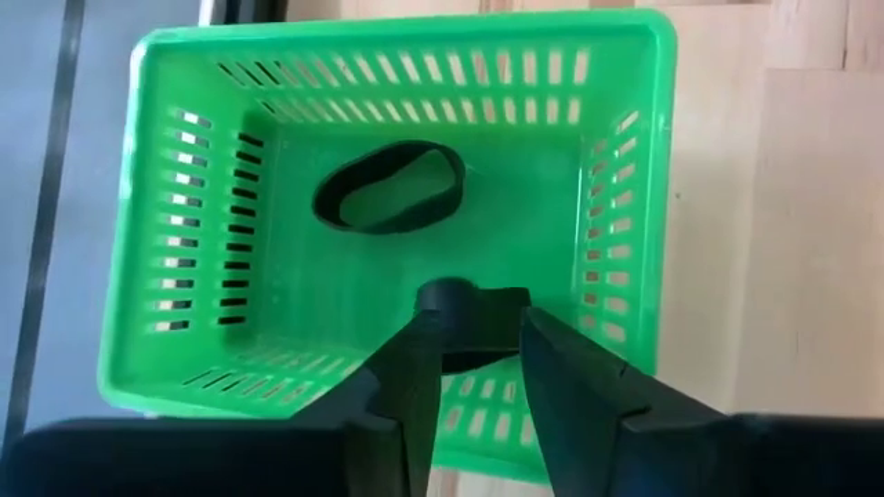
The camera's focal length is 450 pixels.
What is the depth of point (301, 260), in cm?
17.6
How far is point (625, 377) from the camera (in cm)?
7.0
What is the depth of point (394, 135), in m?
0.171
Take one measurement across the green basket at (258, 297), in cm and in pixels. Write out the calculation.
Actual span ≈ 14.9 cm
Edges: (118, 227), (665, 205)
Apparent span = √((665 - 118)² + (227 - 205)²) = 547 px
